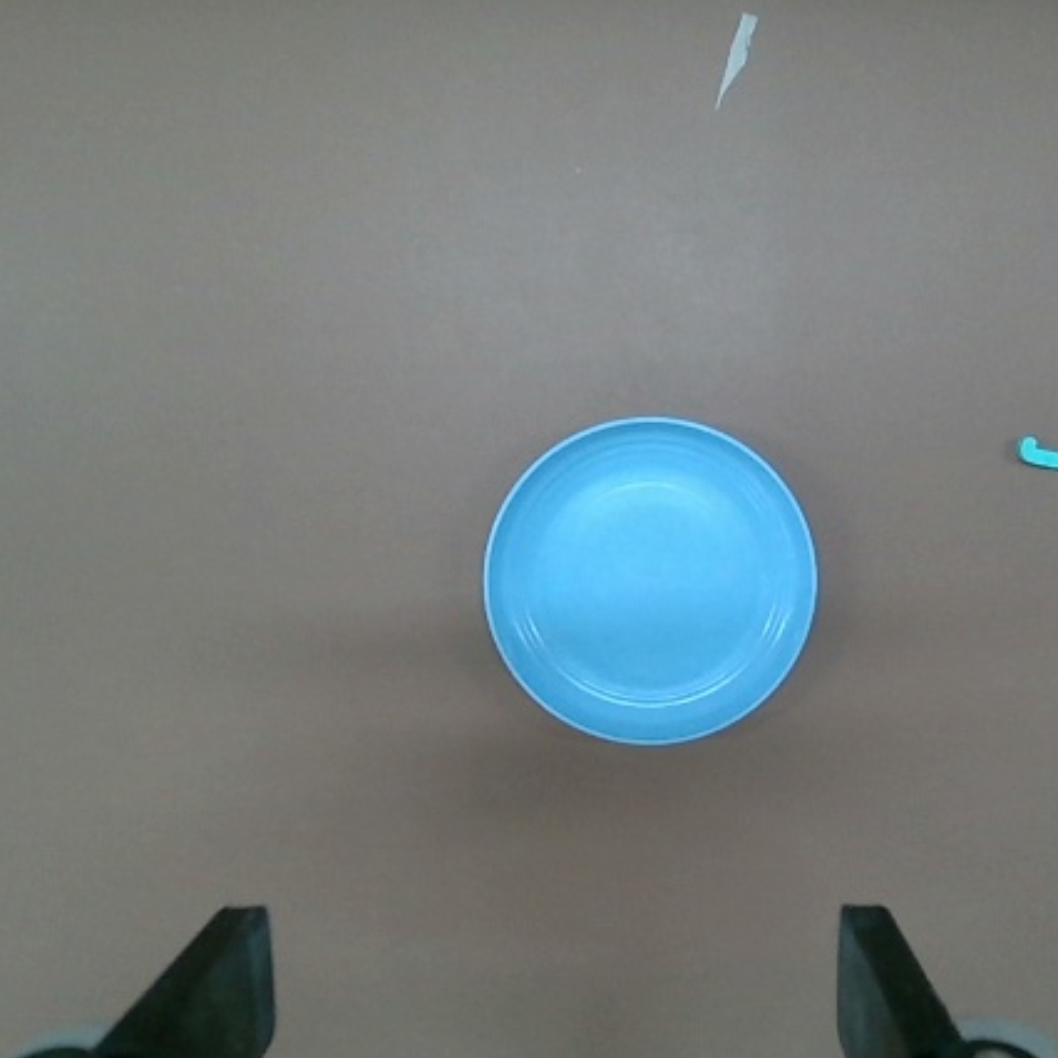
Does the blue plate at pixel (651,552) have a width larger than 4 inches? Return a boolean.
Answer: True
